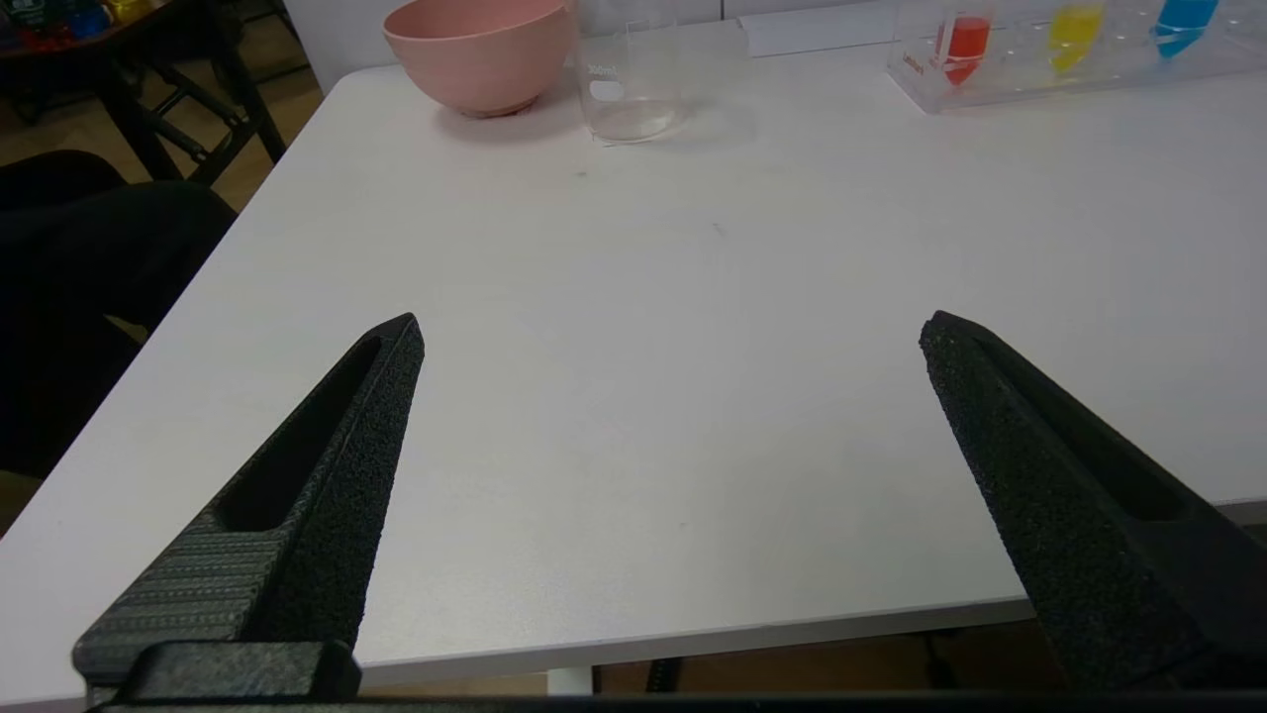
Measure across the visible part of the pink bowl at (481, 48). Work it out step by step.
Actual size ≈ 12.3 cm
Opposite edges: (398, 58), (565, 58)
Size in the image = 565 - 398 = 167 px
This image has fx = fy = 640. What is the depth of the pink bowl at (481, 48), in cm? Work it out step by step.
Distance = focal length * actual size / size in the image = 640 * 12.3 / 167 = 47.1 cm
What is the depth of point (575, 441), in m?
0.273
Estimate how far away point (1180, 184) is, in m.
0.348
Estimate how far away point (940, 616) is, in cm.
20.9
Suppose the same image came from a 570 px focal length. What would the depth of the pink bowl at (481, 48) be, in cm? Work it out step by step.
Distance = focal length * actual size / size in the image = 570 * 12.3 / 167 = 42.0 cm
